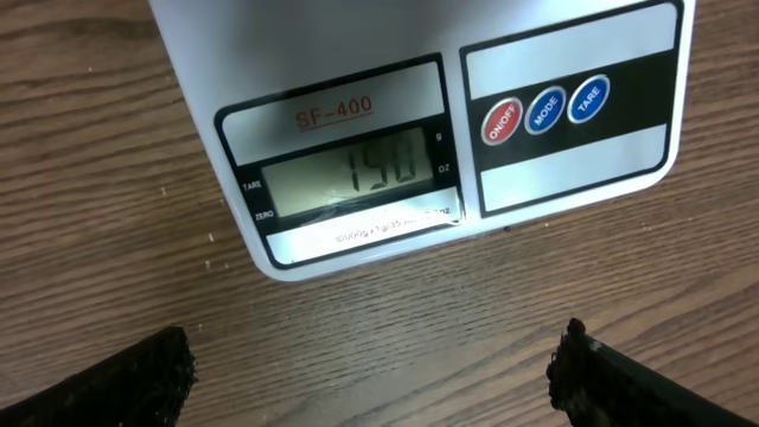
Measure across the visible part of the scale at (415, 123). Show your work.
Physical span ≈ 15.5 cm
Edge pixels: (203, 140), (678, 140)
Apparent span = 678 − 203 = 475 px
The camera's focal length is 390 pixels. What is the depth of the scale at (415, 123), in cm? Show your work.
Distance = focal length × physical span ÷ apparent span = 390 × 15.5 ÷ 475 = 12.7 cm
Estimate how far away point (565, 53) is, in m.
0.114
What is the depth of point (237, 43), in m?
0.104
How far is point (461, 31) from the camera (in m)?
0.109
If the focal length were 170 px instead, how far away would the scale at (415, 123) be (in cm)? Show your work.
Distance = focal length × physical span ÷ apparent span = 170 × 15.5 ÷ 475 = 5.5 cm
